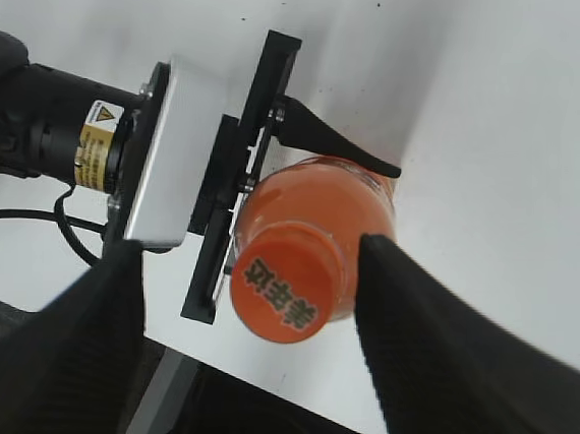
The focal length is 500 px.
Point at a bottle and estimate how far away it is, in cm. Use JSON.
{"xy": [305, 218], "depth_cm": 15.9}
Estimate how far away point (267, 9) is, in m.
0.360
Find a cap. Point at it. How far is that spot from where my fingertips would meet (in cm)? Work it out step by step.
Where the fingertips would meet: at (252, 276), depth ≈ 12.1 cm
Cap: at (287, 281), depth ≈ 14.0 cm
Ahead = object depth − fingertip depth = 14.0 − 12.1 = 1.9 cm
Right of the fingertips ≈ 1.0 cm
Down from the fingertips ≈ 0.5 cm
Total distance = √(ahead² + right² + down²) = √(1.9² + 1.0² + 0.5²) = 2.2 cm
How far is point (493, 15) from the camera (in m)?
0.326
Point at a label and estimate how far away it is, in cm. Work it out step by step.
Position in the image: (104, 116)
Edge pixels: (85, 186), (107, 102)
Size in the image = √((107 − 85)² + (186 − 102)²) = 87 px
Physical size ≈ 4.6 cm
Distance = focal length × physical size ÷ size in the image = 500 × 4.6 ÷ 87 = 26.4 cm
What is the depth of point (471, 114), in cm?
33.4
